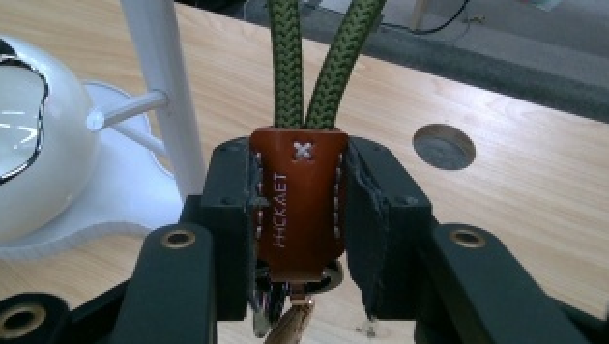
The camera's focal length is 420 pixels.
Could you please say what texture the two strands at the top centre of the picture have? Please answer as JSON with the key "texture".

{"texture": "braided"}

What depth does the camera see the post near (149, 45) at?

16.1 centimeters

At what distance from the camera does the point at (536, 304) appear?

6.0 centimeters

is the camera less than 20 centimeters away from the point at (103, 76)

nope

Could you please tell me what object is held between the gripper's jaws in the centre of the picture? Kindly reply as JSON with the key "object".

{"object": "keychain"}

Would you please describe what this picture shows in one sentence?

A dark gripper holds a keychain with a brown leather tab and a green cord above a light wooden table, with a shiny white rounded object and a white post on the left.

For the log: distance between the point at (546, 174) and the post near (149, 45)?

31.0 centimeters

